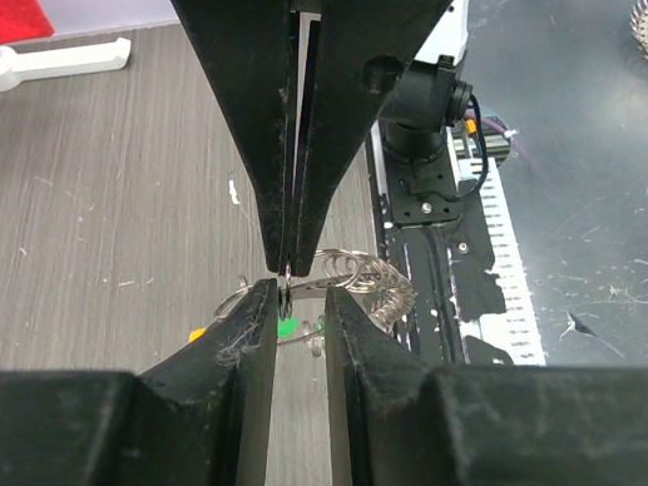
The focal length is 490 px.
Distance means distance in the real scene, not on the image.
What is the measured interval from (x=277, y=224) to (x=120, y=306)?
42.5 cm

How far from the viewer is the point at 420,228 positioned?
0.507m

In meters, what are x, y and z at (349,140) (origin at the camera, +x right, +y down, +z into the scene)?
(0.006, -0.023, 0.109)

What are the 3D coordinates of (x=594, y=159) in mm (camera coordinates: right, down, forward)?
(285, -88, 523)

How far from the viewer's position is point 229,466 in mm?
62

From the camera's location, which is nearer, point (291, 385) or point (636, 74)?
point (291, 385)

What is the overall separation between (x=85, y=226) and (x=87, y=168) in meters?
0.079

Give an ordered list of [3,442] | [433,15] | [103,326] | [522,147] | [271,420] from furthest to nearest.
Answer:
[522,147], [103,326], [271,420], [433,15], [3,442]

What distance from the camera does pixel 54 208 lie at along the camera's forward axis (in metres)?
0.557

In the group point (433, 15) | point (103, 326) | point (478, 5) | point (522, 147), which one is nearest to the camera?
point (433, 15)

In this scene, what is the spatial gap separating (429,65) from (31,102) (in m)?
0.522

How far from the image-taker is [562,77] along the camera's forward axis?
56.9cm

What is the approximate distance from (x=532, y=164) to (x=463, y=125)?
84 mm

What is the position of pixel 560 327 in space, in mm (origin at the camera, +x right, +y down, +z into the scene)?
(216, 77, 456)

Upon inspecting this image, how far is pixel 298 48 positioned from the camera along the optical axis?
101 mm

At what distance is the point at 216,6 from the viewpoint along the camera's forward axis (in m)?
0.079

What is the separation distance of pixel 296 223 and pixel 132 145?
0.516 m

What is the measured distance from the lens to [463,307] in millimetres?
470

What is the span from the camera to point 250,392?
0.255 ft

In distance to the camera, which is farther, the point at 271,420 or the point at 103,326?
the point at 103,326

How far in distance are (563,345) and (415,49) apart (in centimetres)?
43.3

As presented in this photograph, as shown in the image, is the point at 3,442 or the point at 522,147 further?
the point at 522,147

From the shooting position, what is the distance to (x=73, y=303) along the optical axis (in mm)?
507
